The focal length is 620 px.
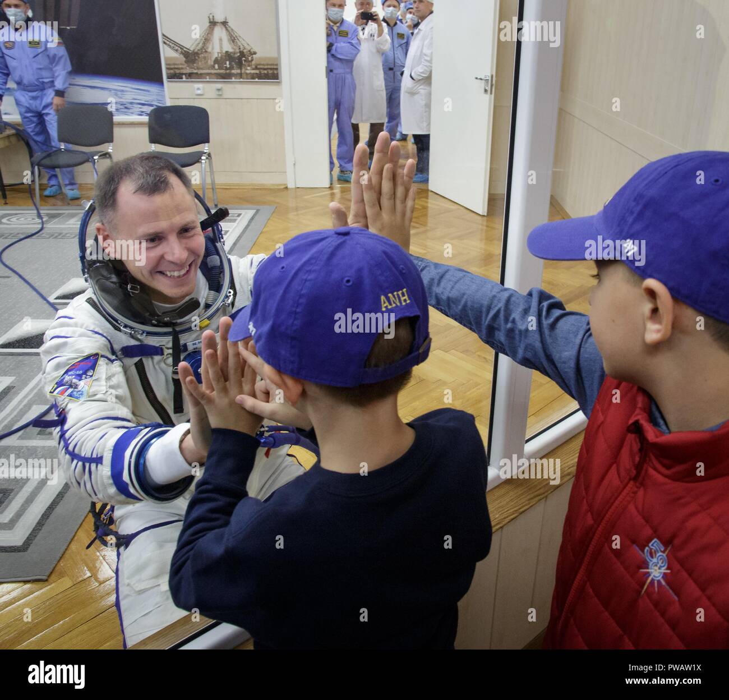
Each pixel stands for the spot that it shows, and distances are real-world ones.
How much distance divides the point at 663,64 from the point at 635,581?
121cm

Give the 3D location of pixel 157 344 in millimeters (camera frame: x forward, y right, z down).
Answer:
(1153, -384, -11)

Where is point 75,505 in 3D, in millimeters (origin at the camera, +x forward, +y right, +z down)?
(1913, -888, 476)

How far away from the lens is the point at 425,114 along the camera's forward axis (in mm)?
5031

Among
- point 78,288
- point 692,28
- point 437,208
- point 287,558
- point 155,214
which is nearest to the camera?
point 287,558

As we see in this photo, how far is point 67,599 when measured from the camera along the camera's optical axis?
60.7 inches

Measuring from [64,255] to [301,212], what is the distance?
169 centimetres

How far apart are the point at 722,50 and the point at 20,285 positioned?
3.47 meters

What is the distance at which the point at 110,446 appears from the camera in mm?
967

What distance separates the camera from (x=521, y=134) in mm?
1149

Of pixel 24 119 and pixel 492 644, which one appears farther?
pixel 24 119

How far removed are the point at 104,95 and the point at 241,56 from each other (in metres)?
1.24

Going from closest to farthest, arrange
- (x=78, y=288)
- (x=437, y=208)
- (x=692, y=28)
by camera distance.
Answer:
(x=692, y=28)
(x=78, y=288)
(x=437, y=208)

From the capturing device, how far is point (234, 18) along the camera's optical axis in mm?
5129

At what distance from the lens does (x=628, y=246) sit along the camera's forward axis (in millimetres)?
692

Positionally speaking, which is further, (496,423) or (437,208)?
(437,208)

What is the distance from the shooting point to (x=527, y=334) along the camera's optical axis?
1017mm

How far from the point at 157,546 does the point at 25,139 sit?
195 inches

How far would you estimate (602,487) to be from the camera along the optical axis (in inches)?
34.2

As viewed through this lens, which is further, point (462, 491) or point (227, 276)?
point (227, 276)

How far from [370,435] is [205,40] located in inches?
215

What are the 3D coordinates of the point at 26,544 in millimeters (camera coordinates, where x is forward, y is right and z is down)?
(1747, -949, 546)

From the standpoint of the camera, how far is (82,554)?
1704 mm
